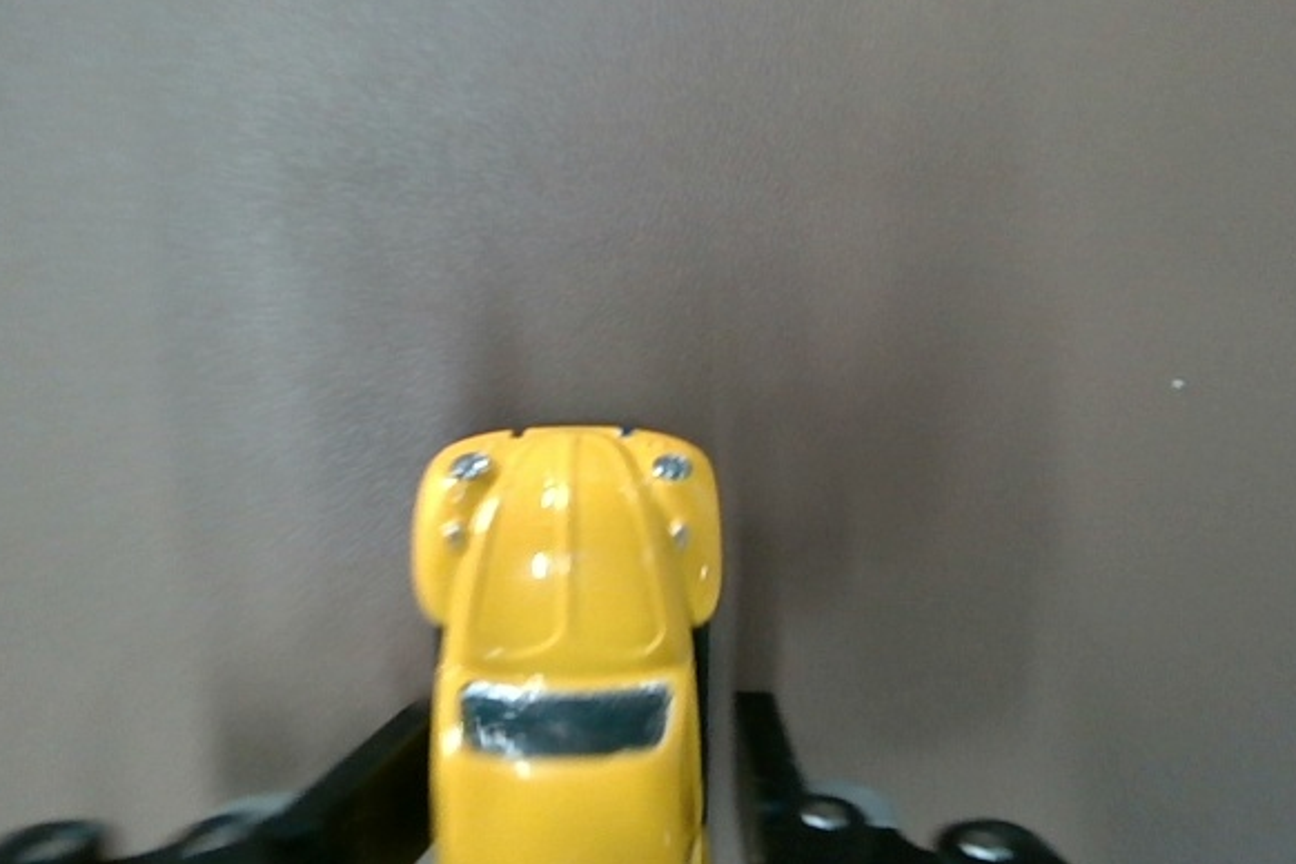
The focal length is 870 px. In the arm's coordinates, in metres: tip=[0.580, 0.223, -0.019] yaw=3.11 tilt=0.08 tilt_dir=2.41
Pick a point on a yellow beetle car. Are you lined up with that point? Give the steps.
Yellow beetle car: at (564, 540)
Going straight down, the gripper lands at: (582, 732)
Gap right in the image ≈ -0.002 m
Gap up in the image ≈ 0.050 m
Image right, in the arm's axes = (cos(yaw), sin(yaw)) = (cos(3.11), sin(3.11)) = (-1.000, 0.032)
Image up, in the arm's axes = (-sin(yaw), cos(yaw)) = (-0.032, -1.000)
Move = gap right × image right + gap up × image up = -0.002 × (-1.000, 0.032) + 0.050 × (-0.032, -1.000) = (0.000, -0.050) m
Goal = tip + move = (0.580, 0.223) + (0.000, -0.050) = (0.580, 0.173) m
Distance to move = √(0.000² + (-0.050)²) = 0.050 m
Lined up (within 0.02 m)? 0.050 ≥ 0.02, so no
